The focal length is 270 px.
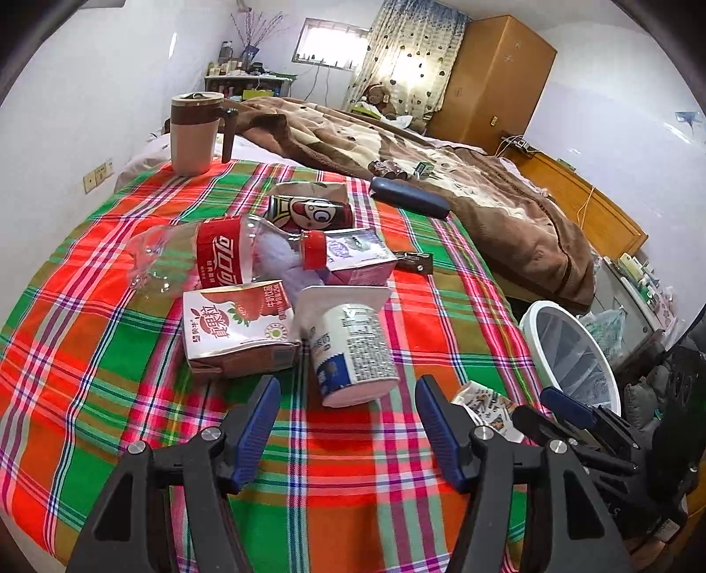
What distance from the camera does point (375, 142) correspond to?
0.978 meters

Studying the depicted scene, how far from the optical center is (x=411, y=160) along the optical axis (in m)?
0.995

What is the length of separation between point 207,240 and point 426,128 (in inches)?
111.52

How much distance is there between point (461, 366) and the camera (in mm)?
222

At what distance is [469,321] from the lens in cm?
26.3

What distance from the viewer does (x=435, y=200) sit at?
43.1cm

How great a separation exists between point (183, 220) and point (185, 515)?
0.282 m

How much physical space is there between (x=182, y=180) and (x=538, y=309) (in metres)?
0.562

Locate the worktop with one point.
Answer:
(110, 375)

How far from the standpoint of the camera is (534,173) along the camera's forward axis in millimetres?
1423

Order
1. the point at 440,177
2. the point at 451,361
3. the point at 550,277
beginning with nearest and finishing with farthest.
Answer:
1. the point at 451,361
2. the point at 550,277
3. the point at 440,177

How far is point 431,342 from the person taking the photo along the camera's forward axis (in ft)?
0.758

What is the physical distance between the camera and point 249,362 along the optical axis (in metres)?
0.153

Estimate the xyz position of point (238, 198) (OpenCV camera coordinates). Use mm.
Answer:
(-146, -146, 315)

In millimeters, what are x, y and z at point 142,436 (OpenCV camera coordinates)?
(-123, 76, 113)

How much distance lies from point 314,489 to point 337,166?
64.6 centimetres

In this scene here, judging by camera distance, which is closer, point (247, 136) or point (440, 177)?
point (247, 136)

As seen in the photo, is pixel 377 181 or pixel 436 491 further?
pixel 377 181
